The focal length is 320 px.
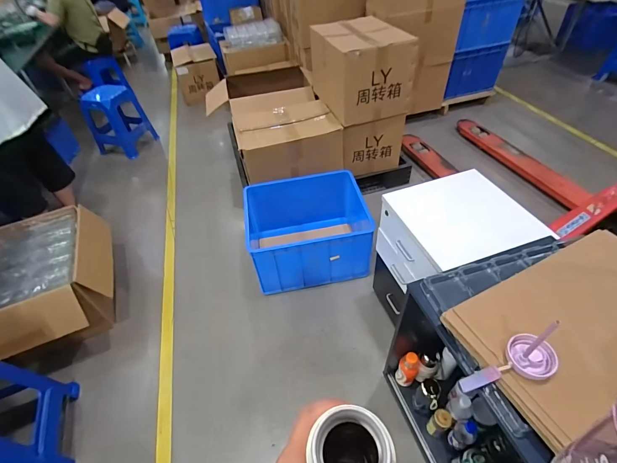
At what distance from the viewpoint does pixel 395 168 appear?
2.027 m

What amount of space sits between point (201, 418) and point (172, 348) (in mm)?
347

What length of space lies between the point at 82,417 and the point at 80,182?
1605 millimetres

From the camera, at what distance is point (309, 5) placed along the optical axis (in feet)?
7.316

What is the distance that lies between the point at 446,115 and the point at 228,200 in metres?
1.818

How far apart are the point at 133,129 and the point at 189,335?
5.925 feet

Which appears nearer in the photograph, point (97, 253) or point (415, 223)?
point (415, 223)

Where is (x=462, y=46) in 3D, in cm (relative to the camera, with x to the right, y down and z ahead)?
(113.3, -135.5, 236.9)

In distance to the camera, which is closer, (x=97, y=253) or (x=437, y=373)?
(x=437, y=373)

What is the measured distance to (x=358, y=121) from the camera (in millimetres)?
1741

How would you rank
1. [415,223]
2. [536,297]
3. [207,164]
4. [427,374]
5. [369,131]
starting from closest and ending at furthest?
[536,297], [427,374], [415,223], [369,131], [207,164]

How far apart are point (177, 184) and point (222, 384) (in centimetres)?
144.4

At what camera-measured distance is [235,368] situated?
135.2 cm

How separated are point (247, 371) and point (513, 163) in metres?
2.021

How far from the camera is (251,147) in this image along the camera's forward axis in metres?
1.634

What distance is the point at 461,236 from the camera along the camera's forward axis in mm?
1230

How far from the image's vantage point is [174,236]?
1950mm

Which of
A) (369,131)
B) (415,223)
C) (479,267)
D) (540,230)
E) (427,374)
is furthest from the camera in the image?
(369,131)

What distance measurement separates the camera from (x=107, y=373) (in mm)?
1430

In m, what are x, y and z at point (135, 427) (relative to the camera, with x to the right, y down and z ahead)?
(-0.682, 0.771, 1.269)

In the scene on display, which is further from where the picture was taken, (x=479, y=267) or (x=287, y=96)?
(x=287, y=96)

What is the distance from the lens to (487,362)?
0.665 metres

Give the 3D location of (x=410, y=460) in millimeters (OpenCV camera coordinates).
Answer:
(357, 799, 1127)
